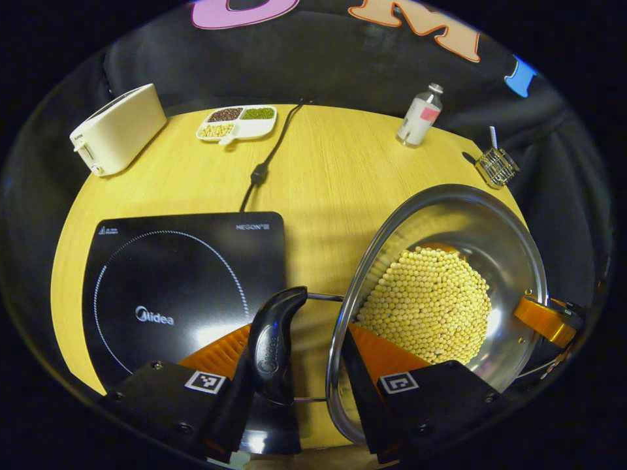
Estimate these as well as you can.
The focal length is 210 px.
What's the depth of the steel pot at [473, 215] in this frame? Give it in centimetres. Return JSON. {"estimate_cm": 16.3}
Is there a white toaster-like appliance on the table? Yes, there is.
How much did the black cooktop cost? I can't tell its price from the photo.
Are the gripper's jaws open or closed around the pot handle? They look open.
